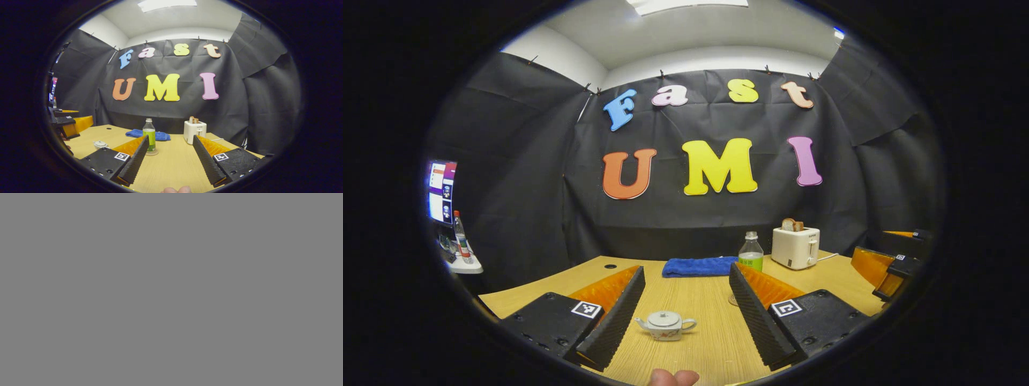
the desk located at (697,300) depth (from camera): 361 millimetres
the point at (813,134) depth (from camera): 673 millimetres
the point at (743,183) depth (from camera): 723 millimetres
